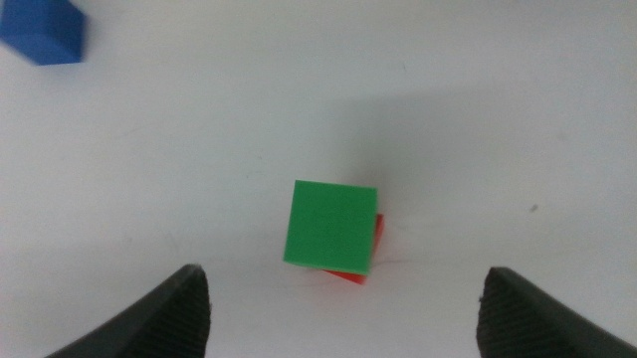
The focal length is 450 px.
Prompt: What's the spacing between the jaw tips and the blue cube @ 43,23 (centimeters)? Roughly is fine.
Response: 39 centimeters

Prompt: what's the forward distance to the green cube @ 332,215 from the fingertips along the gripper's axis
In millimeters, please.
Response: 143 millimeters

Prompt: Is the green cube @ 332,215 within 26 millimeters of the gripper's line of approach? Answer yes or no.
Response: no

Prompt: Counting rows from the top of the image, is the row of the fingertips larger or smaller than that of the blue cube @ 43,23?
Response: larger

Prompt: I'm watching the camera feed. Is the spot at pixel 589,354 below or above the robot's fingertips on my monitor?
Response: below

